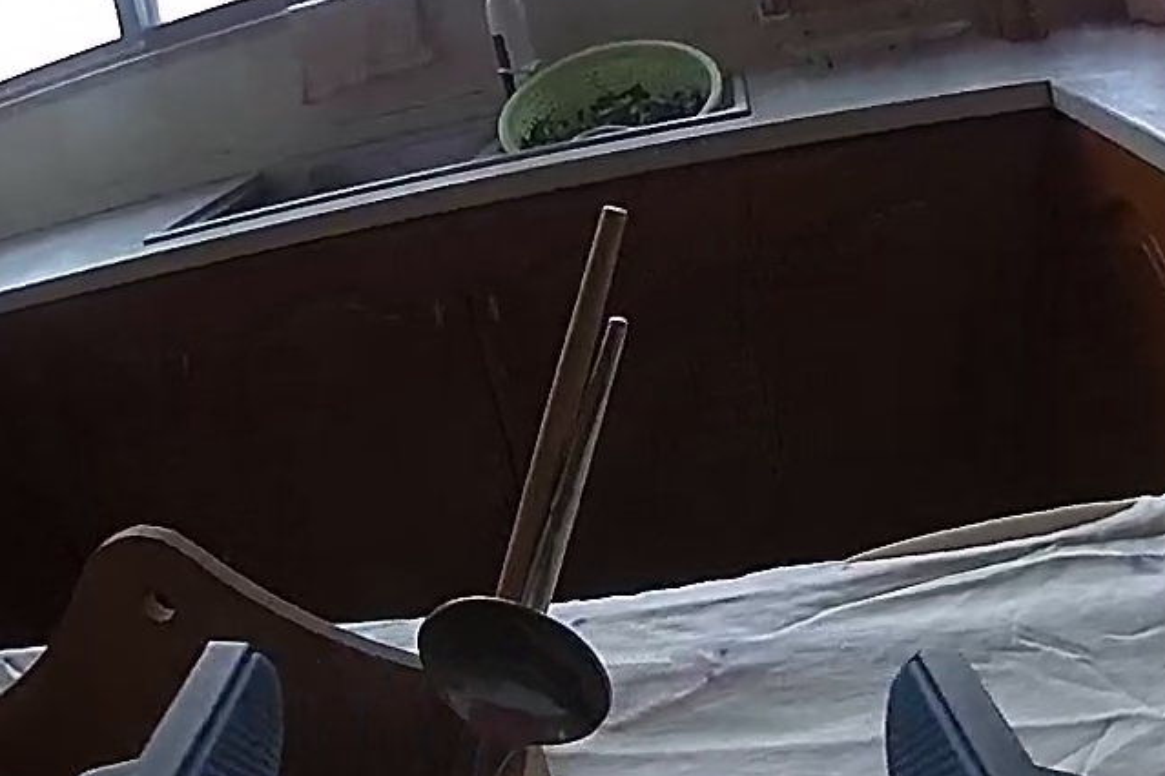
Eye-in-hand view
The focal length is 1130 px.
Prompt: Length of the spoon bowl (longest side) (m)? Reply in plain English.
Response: The overall length of the spoon bowl works out to 0.034 metres.

